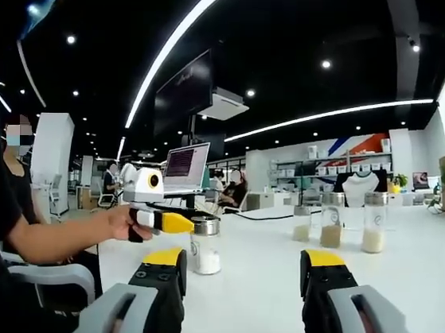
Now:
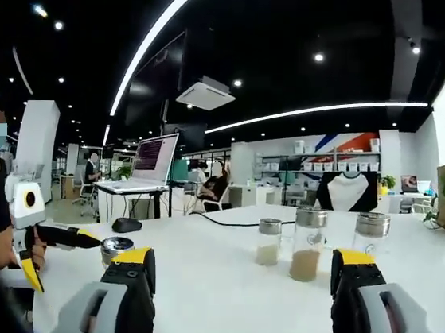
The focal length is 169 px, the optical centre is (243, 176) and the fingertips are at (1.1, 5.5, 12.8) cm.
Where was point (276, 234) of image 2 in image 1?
[308, 215]
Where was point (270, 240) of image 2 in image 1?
[303, 221]
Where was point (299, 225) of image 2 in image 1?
[326, 204]
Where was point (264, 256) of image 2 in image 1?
[299, 234]
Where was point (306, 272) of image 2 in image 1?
[333, 243]
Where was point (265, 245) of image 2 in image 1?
[299, 225]
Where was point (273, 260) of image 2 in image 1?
[306, 237]
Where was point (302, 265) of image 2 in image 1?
[329, 237]
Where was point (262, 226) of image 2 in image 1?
[296, 210]
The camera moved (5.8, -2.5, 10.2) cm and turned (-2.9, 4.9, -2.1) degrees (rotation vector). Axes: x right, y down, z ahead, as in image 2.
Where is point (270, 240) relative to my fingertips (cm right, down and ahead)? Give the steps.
Same point in image 1: (303, 221)
Lens distortion: small
Without the rotation = (303, 221) rotated by (2.9, -4.9, 2.1) degrees = (285, 213)
Shift in y = 213 - 240 = -27 px
Pixels from centre = 213 - 176 = 37 px
Depth = (focal length × move down - pixels from centre × move ahead) / shift = (169 × (-2.5) - 37 × 10.2) / (-27) = (-422.5 - 377.4) / (-27) = -799.9 / (-27) = 29.6 cm
Right of the camera ≈ 5.0 cm
Down from the camera ≈ 12.0 cm
Offset = (right, down, depth) - fingertips = (5.0, 12.0, 29.6) - (1.1, 5.5, 12.8) = (3.9, 6.5, 16.8) cm
Between the fingers? no
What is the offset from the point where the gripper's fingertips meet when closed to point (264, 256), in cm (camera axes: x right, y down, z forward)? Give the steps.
Same point in image 1: (299, 234)
Lens distortion: small
Without the rotation = (299, 234) rotated by (2.9, -4.9, 2.1) degrees = (281, 225)
Shift in y = 225 - 256 = -31 px
Pixels from centre = 225 - 176 = 49 px
Depth = (focal length × move down - pixels from centre × move ahead) / shift = (169 × (-2.5) - 49 × 10.2) / (-31) = (-422.5 - 499.8) / (-31) = -922.3 / (-31) = 29.8 cm
Right of the camera ≈ 4.0 cm
Down from the camera ≈ 15.6 cm
Offset = (right, down, depth) - fingertips = (4.0, 15.6, 29.8) - (1.1, 5.5, 12.8) = (2.9, 10.1, 17.0) cm
Between the fingers? no
